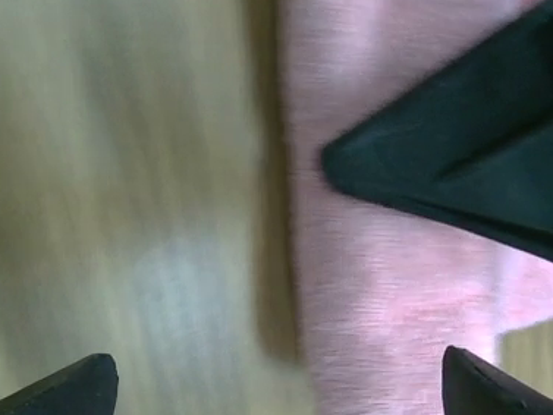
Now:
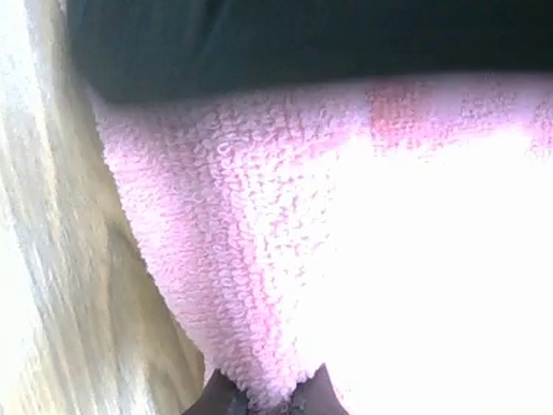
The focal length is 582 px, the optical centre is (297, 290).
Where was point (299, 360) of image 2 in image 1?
moved
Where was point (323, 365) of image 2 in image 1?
moved
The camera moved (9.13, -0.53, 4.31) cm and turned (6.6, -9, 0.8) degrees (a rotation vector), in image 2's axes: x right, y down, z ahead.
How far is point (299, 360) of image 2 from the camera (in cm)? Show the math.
Same point in image 1: it moved, so can't triangulate
Estimated depth ≈ 13.8 cm
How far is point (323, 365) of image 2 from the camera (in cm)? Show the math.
Same point in image 1: it moved, so can't triangulate
Estimated depth ≈ 13.1 cm
